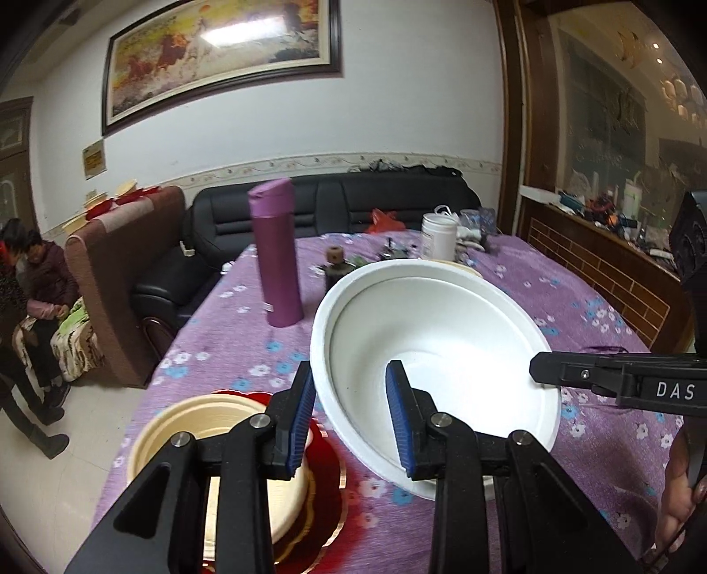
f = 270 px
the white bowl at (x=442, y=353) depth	0.18 meters
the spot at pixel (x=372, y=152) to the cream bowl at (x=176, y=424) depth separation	1.43 meters
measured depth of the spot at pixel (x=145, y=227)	1.15 meters
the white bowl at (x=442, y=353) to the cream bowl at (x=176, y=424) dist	0.23 meters
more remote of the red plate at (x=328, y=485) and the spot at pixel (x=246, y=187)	The spot at pixel (x=246, y=187)
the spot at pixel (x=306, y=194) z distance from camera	1.49 meters
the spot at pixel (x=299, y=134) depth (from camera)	1.51 meters
